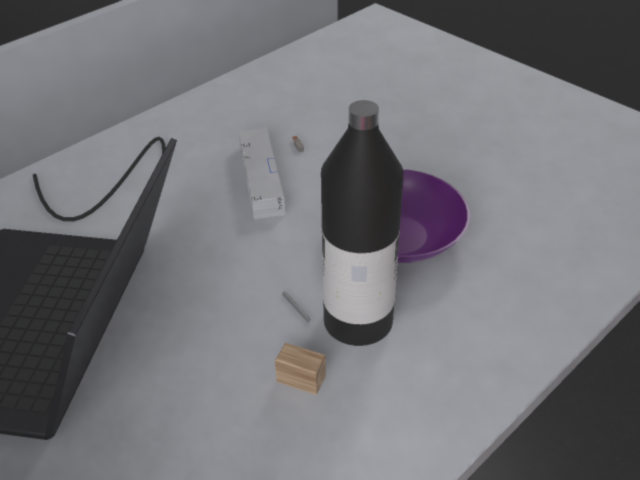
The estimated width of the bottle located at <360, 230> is 0.083 meters.
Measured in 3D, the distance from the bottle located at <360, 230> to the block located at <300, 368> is 0.175 meters.
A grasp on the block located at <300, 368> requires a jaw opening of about 0.062 meters.
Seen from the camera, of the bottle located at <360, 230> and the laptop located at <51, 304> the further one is the laptop.
